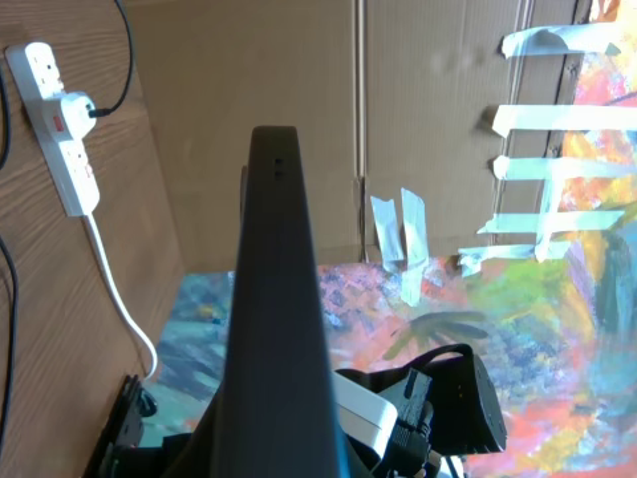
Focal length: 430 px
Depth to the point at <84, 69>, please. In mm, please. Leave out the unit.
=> 600
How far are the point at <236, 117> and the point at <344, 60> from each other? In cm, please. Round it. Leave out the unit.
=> 25
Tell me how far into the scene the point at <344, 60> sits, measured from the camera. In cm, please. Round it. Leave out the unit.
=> 86
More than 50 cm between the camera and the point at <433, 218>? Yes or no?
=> yes
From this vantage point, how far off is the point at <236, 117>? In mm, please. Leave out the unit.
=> 895
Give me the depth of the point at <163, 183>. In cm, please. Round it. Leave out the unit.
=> 94
